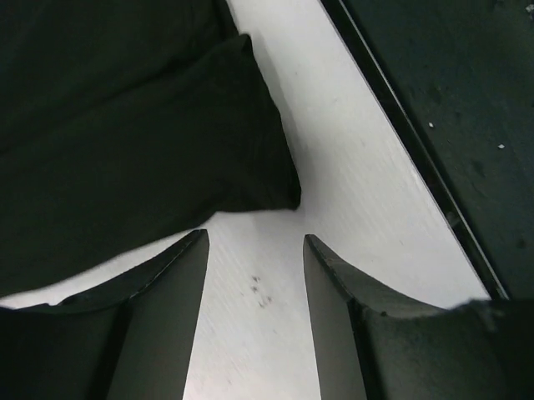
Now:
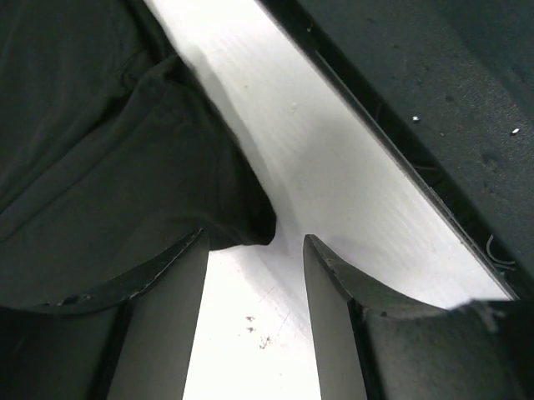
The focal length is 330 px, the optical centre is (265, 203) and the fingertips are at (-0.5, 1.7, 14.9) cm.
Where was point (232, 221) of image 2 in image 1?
[271, 185]
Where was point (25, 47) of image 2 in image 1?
out of view
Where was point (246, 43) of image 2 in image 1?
[303, 37]
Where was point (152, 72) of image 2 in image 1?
[228, 44]
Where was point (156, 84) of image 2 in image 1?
[229, 55]
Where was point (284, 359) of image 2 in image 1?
[280, 317]
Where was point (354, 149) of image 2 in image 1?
[378, 143]
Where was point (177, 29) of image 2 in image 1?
[244, 12]
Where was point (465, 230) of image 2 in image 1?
[451, 219]
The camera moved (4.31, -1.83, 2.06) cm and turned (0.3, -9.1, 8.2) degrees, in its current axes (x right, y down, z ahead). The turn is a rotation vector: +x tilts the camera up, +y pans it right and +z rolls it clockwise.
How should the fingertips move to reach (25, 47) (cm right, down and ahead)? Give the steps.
Same point in image 1: out of view, so can't triangulate
Depth by eye ≈ 19.2 cm
Right of the camera ≈ -14.2 cm
Down from the camera ≈ -9.2 cm
From the fingertips = (right, down, depth) − fingertips = (-14.2, -9.2, 19.2) − (-0.5, 1.7, 14.9) = (-13.7, -10.9, 4.3) cm
Between the fingers? no
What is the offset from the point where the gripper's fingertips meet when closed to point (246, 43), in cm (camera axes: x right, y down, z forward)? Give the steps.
Same point in image 1: (303, 37)
Lens distortion: small
Corrected for the turn = (303, 37) rotated by (-0.3, 9.1, -8.2) degrees = (332, 27)
Parallax in x = 332 − 246 = 86 px
Pixels from centre = 332 − 265 = 67 px
Depth = (focal length × move right − pixels from centre × move ahead) / parallax = (330 × 4.31 − 67 × 2.06) / 86 = (1422.3 − 138.02) / 86 = 1284.28 / 86 = 14.9 cm
Right of the camera = (x − centre x) × depth / focal length = (246 − 265) × 14.9 / 330 = -0.9 cm
Down from the camera = (y − centre y) × depth / focal length = (43 − 203) × 14.9 / 330 = -7.2 cm
From the fingertips = (right, down, depth) − fingertips = (-0.9, -7.2, 14.9) − (-0.5, 1.7, 14.9) = (-0.4, -8.9, 0.0) cm
Between the fingers? no
